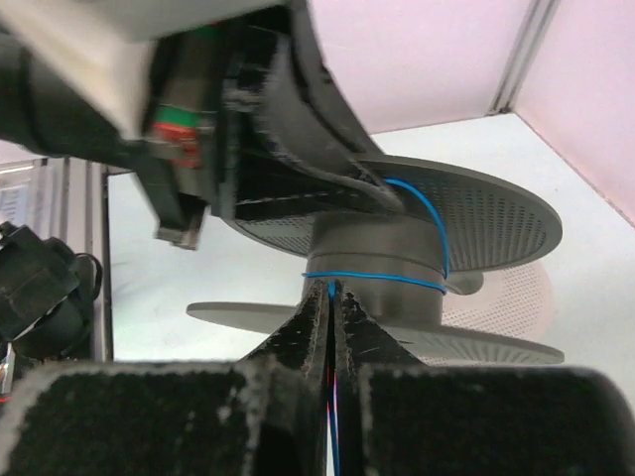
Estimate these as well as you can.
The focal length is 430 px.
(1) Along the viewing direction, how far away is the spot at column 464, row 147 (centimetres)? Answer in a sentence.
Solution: In camera coordinates, the spot at column 464, row 147 has a depth of 70.6 cm.
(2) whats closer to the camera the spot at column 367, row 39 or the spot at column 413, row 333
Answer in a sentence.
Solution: The nearer to the camera, of the spot at column 367, row 39 and the spot at column 413, row 333, is the spot at column 413, row 333.
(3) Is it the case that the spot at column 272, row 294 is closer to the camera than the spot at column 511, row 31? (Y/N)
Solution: Y
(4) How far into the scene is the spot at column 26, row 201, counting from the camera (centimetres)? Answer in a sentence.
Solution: Along the camera's viewing axis, the spot at column 26, row 201 is 57.9 cm out.
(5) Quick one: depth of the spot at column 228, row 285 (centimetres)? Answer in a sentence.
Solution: Along the camera's viewing axis, the spot at column 228, row 285 is 50.6 cm out.
